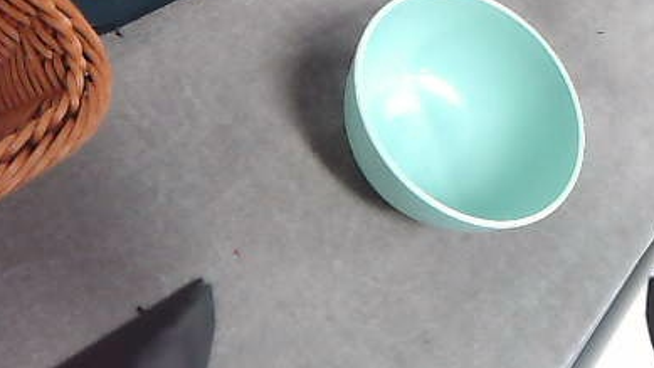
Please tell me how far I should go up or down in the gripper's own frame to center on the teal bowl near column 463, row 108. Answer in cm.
Down: 6.9 centimetres.
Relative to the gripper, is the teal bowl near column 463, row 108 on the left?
No.
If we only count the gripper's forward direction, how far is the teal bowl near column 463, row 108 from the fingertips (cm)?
27.8 centimetres.
